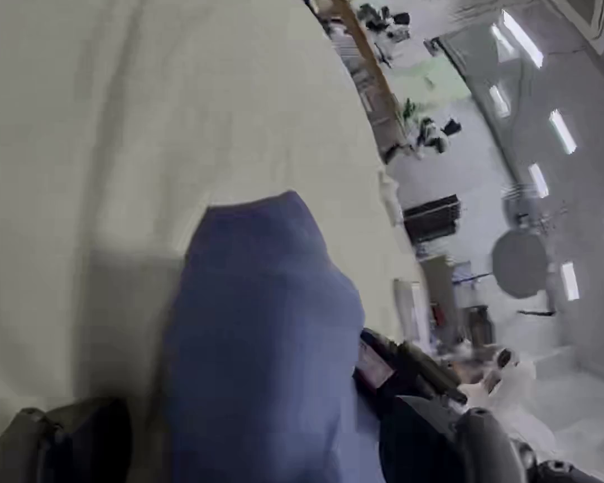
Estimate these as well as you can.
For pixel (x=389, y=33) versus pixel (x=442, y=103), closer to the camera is pixel (x=389, y=33).
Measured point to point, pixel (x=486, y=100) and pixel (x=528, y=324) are 487 cm apart.
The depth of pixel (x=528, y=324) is 435 cm.
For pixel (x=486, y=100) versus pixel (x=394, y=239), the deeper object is pixel (x=486, y=100).
